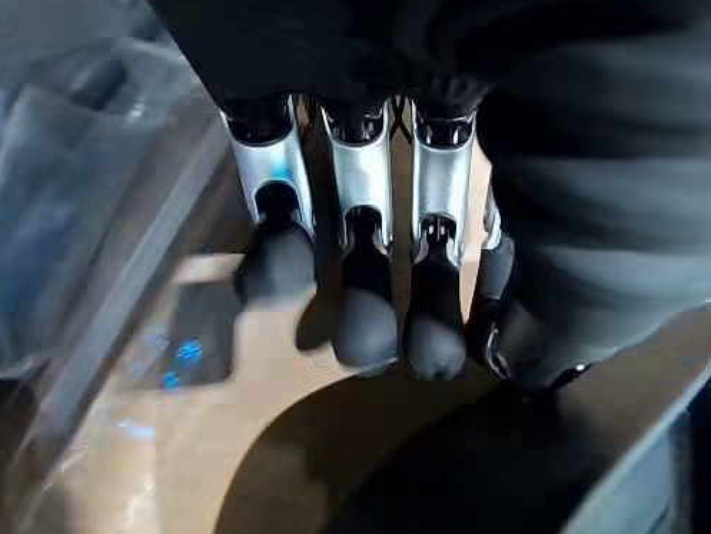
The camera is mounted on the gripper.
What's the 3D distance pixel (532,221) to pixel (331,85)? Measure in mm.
42 millimetres.
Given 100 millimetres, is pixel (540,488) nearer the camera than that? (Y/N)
Y.
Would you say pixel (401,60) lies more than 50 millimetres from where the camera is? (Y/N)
Y.
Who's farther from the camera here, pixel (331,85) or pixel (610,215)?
Pixel (331,85).
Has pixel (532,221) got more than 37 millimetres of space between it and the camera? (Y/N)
Y.
